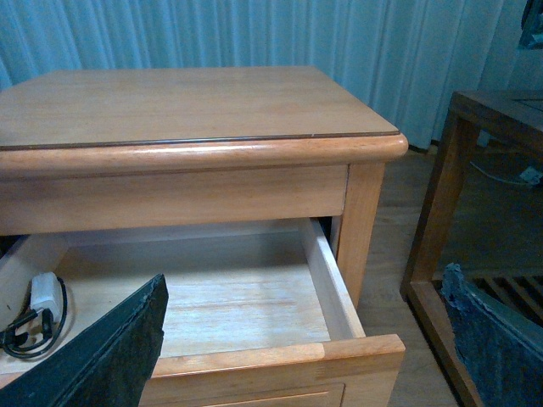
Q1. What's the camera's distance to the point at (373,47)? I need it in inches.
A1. That's 52.4 inches.

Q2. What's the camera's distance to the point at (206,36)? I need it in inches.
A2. That's 49.6 inches.

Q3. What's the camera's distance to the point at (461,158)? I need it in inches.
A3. That's 23.7 inches.

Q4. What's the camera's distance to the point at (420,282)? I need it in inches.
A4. That's 29.8 inches.

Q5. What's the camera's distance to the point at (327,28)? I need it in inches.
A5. That's 50.5 inches.

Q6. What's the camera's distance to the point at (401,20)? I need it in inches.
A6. That's 50.7 inches.

